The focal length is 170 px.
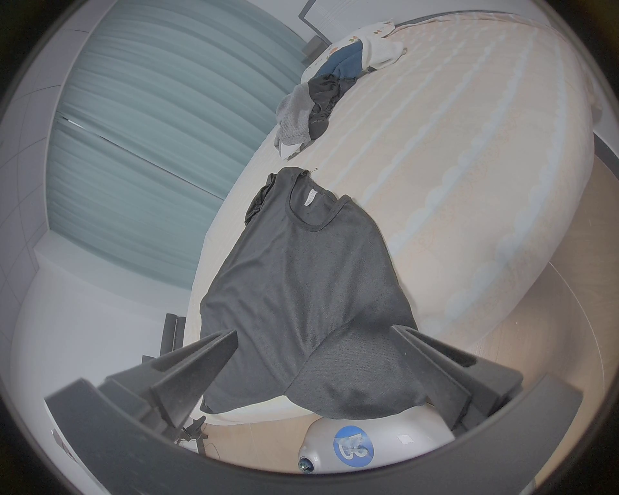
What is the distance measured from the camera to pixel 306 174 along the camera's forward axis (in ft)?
1.072

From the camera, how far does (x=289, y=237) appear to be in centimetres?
27.5

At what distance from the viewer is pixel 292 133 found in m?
0.361

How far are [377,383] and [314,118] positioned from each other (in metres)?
0.505

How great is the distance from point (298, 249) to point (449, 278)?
19.3 centimetres

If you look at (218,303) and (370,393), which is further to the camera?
(218,303)

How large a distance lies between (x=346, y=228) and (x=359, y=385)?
0.538 feet

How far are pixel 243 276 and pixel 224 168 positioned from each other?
58.41 inches

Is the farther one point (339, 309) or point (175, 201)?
point (175, 201)

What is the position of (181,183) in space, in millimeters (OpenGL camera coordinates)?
(-1260, 630, -1334)

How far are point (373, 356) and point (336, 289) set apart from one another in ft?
0.254

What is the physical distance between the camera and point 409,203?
151mm

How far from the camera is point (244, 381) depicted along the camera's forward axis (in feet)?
0.744

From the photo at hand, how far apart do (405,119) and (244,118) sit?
1.550 m

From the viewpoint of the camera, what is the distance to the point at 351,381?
12.2 cm

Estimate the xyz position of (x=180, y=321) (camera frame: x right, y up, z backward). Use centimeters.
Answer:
(-174.9, -100.2, -180.5)

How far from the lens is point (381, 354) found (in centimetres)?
11.3

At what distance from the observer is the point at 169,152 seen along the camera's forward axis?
3.657 ft

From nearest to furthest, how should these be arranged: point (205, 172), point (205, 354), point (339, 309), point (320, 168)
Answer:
point (205, 354)
point (339, 309)
point (320, 168)
point (205, 172)

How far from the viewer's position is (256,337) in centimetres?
24.5

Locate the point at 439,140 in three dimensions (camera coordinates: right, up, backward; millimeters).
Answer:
(148, 122, -140)

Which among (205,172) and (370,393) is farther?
(205,172)

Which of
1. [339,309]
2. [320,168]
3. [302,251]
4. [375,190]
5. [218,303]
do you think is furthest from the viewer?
[218,303]
